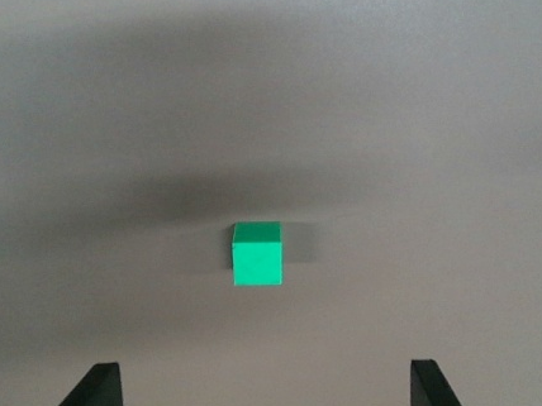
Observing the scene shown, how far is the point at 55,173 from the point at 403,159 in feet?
0.839

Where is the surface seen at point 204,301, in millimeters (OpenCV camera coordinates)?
(-54, 81, 407)

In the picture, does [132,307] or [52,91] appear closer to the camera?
[52,91]

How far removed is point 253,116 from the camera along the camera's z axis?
34.7 cm

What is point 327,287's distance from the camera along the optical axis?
400 millimetres

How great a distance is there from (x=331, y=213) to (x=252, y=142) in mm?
81

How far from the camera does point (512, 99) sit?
1.106 ft

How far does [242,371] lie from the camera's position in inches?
17.10

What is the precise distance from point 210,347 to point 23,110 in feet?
0.774

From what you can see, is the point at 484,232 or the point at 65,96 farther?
the point at 484,232

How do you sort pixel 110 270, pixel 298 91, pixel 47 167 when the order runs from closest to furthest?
1. pixel 298 91
2. pixel 47 167
3. pixel 110 270

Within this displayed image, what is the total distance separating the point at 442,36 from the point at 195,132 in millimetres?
183

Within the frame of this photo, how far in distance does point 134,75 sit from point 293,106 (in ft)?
0.362

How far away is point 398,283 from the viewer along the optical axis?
397mm

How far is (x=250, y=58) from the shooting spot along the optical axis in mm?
331

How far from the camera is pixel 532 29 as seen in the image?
0.318 meters

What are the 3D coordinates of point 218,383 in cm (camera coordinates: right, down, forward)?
(-4.6, 16.0, 44.0)

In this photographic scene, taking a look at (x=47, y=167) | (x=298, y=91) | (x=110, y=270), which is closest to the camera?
(x=298, y=91)

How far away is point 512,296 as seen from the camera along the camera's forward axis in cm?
40.1

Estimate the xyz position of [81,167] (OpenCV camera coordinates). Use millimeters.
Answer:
(-137, -26, 364)

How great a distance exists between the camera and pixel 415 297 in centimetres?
40.3

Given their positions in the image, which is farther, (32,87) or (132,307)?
(132,307)

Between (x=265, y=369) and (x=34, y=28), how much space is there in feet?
1.050
